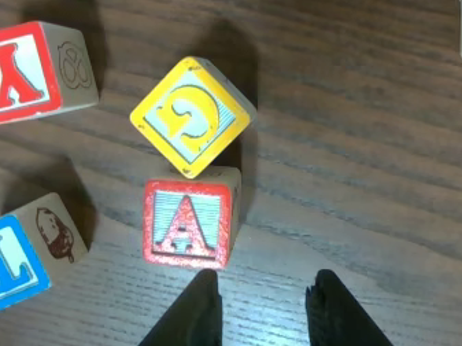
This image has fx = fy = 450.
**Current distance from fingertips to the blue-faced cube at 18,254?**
I'd put it at 4.1 inches.

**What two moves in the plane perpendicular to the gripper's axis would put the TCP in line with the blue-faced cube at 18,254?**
Move the gripper 3.3 inches to the left and 1.3 inches down.

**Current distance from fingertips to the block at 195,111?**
I'd put it at 2.7 inches.

